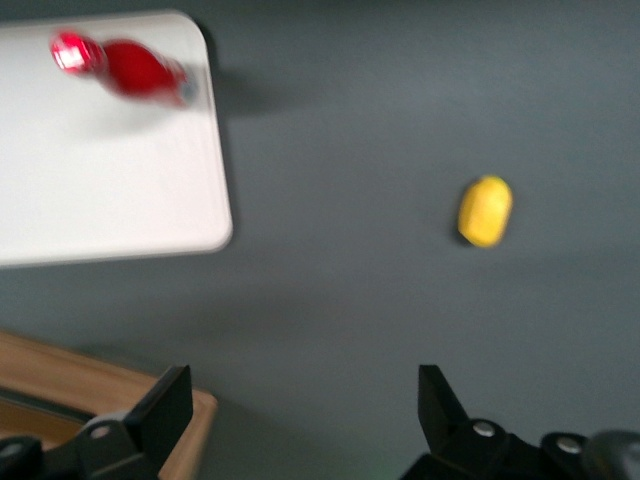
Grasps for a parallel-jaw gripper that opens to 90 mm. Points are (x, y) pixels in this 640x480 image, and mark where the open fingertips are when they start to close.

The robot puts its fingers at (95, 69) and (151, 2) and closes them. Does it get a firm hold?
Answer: No

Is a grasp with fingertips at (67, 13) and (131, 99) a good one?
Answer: Yes

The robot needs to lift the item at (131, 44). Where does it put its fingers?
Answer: [[102, 99], [116, 33]]

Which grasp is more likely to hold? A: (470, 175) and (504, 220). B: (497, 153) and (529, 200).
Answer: A

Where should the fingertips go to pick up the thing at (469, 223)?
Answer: [[450, 198], [504, 234]]

